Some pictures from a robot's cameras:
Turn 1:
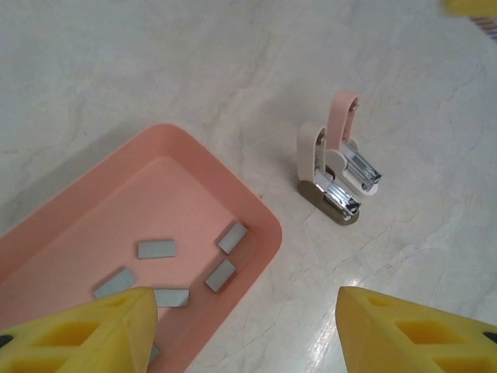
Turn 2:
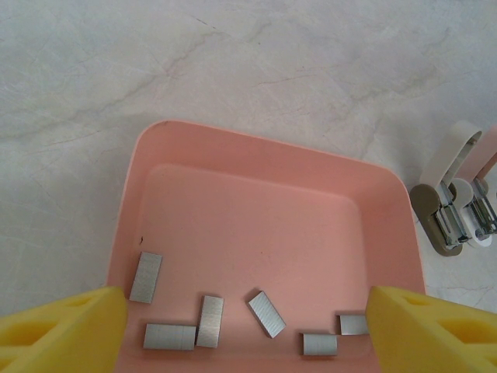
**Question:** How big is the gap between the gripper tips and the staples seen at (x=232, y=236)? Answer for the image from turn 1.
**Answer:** 15.6 cm from the fingertips.

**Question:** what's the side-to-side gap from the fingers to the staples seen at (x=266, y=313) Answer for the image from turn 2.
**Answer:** Roughly 1.3 cm to the right for the staples seen at (x=266, y=313).

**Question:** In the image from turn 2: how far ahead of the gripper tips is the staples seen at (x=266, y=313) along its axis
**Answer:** The staples seen at (x=266, y=313): 6.5 cm.

